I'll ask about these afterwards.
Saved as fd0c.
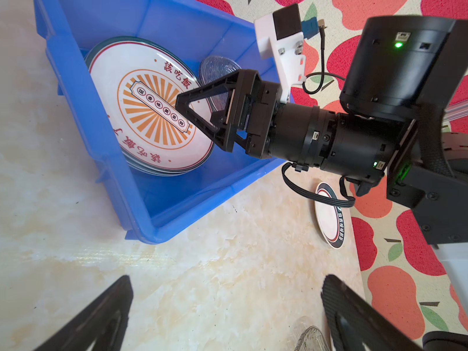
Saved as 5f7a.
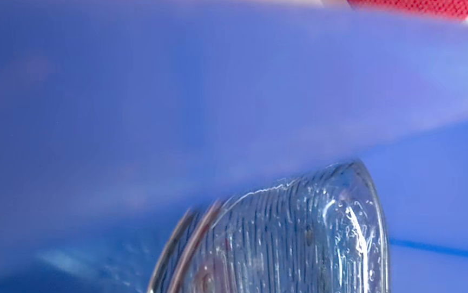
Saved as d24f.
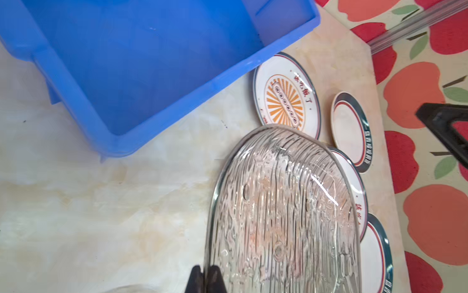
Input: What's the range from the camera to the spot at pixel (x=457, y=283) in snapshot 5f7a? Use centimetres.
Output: Roughly 17.1 cm
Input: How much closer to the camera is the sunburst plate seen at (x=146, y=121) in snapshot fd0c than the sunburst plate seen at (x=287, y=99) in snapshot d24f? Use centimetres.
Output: 16.5 cm
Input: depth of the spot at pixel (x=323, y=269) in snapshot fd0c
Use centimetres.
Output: Roughly 51.9 cm
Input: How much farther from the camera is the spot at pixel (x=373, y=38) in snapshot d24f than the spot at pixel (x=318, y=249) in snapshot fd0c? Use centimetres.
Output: 27.3 cm
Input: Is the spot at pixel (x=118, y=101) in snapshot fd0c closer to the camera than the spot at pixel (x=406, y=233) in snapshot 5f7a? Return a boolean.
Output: False
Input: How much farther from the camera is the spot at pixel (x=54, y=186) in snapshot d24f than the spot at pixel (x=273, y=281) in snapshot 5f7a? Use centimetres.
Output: 2.3 cm
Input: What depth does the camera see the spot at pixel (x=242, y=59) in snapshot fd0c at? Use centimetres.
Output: Roughly 43.0 cm
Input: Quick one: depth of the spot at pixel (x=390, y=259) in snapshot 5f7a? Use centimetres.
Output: Roughly 18.6 cm
